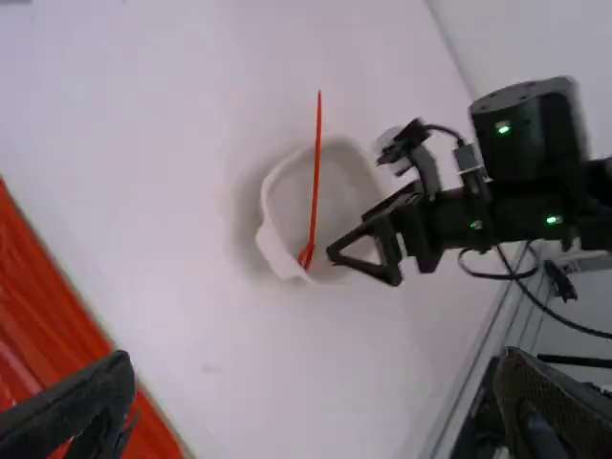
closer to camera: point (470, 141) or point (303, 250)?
point (303, 250)
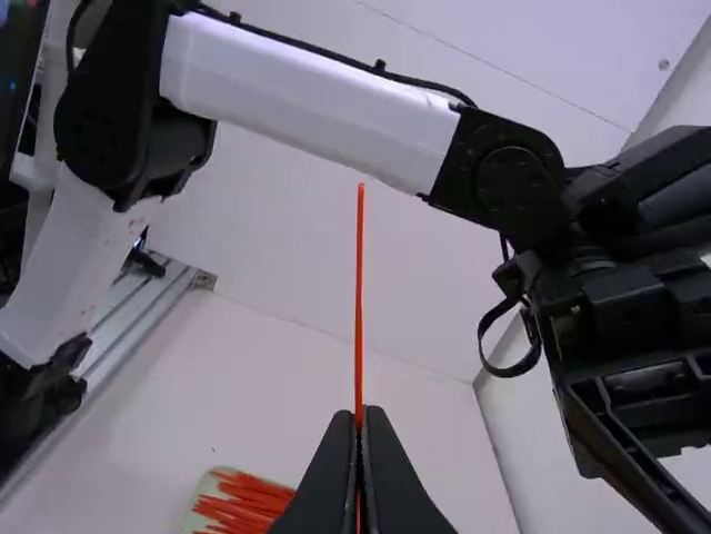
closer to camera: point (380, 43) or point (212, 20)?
point (212, 20)
